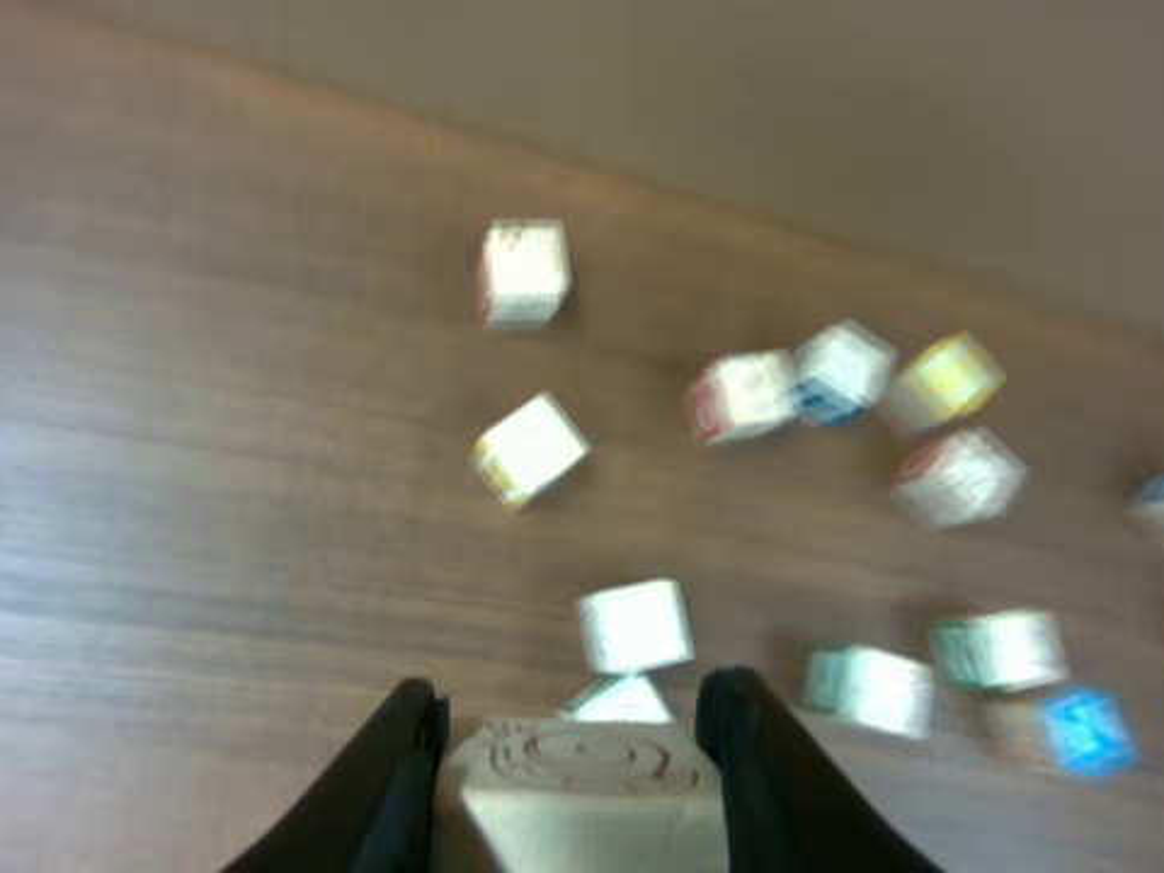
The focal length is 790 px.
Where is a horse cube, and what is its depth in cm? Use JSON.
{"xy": [743, 389], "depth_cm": 33.8}
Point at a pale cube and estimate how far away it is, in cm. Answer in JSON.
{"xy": [636, 631], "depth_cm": 29.6}
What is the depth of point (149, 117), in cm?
33.7
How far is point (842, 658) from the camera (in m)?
0.32
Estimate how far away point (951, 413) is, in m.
0.36
